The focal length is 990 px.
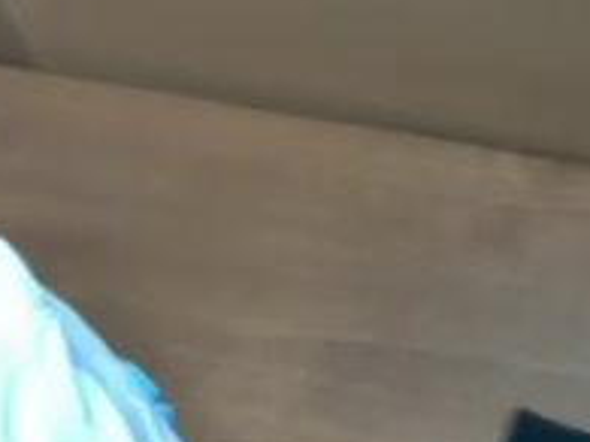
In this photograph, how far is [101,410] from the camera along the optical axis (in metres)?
0.510

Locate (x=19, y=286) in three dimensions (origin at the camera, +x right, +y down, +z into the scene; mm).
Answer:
(-134, 34, 530)

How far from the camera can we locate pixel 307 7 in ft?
2.133

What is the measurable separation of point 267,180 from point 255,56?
0.279 feet

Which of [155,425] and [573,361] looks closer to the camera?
[155,425]

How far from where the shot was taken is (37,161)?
72.4 cm

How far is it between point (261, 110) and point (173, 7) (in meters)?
0.092

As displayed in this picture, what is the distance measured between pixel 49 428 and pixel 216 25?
31.2 centimetres

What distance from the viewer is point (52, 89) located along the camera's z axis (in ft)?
2.506

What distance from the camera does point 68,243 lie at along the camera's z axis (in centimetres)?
67.8

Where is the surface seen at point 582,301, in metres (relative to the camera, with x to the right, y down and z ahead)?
(0.182, 0.050, 0.604)

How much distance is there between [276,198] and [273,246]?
40 millimetres

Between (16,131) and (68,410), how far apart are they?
0.971 feet

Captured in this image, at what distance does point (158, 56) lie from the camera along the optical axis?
73.7 centimetres

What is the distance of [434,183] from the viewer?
674mm

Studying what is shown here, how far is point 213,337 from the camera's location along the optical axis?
622mm

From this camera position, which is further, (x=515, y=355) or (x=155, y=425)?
(x=515, y=355)

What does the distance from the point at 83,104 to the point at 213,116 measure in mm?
94

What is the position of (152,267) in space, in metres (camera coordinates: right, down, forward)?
(-0.087, 0.031, 0.659)

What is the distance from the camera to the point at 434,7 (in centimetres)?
61.1
